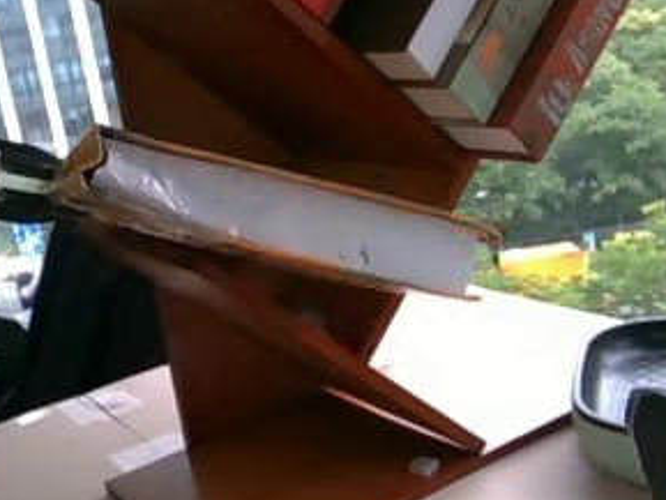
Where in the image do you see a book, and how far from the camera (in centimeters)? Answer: (277,224), 40.6 cm
